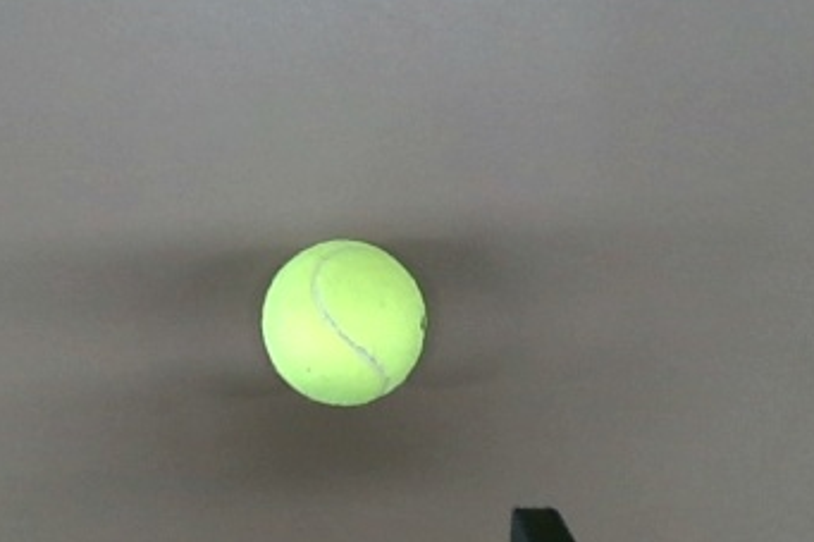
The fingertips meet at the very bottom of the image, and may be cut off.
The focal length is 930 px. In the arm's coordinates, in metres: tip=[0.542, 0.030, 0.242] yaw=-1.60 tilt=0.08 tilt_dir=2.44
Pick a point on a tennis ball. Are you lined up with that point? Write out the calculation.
Tennis ball: pixel (347, 318)
Where the gripper would land: (297, 256)
Offset right in the image ≈ 0.020 m
Offset up in the image ≈ -0.019 m
Image right, in the arm's axes = (cos(yaw), sin(yaw)) = (cos(-1.60), sin(-1.60)) = (-0.029, -1.000)
Image up, in the arm's axes = (-sin(yaw), cos(yaw)) = (1.000, -0.029)
Move = offset right × image right + offset up × image up = 0.020 × (-0.029, -1.000) + (-0.019) × (1.000, -0.029) = (-0.020, -0.019) m
Goal = tip + move = (0.542, 0.030) + (-0.020, -0.019) = (0.522, 0.011) m
Length of the move = √((-0.020)² + (-0.019)²) = 0.028 m
Lined up (within 0.02 m)? 0.028 ≥ 0.02, so no
